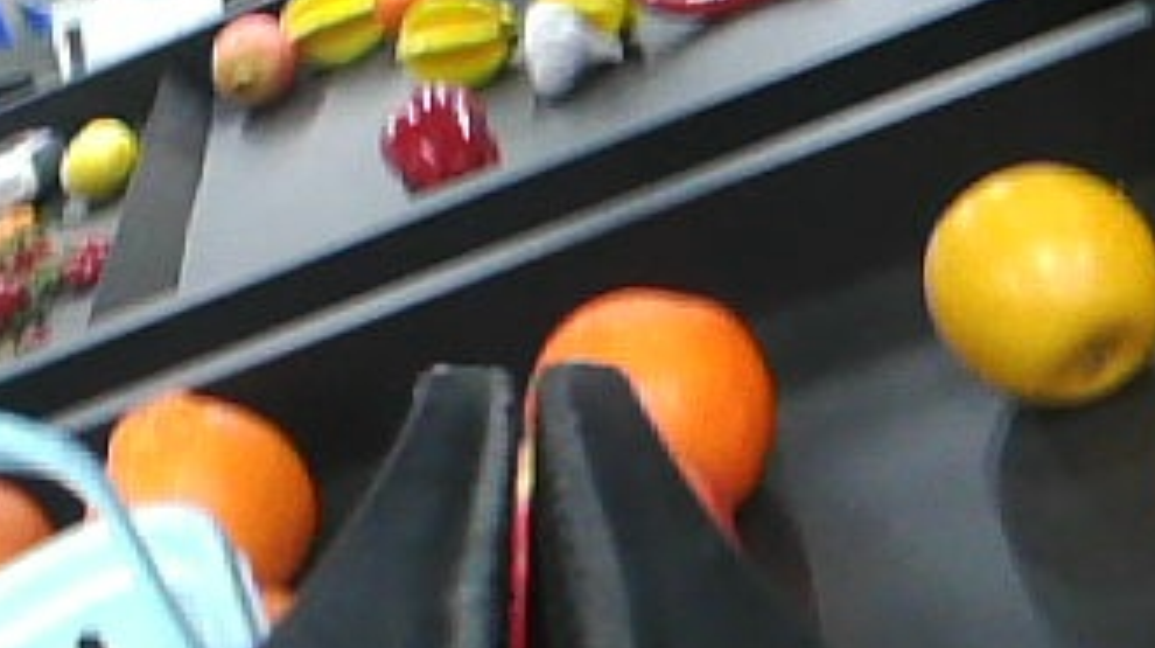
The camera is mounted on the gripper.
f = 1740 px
Q1. Tell me how wide the lemon at x=1041, y=278 is. Write numbers in words.
A1. nine centimetres

Q2. Need depth of the lemon at x=1041, y=278 from the camera. Write numbers in words.
A2. sixty-one centimetres

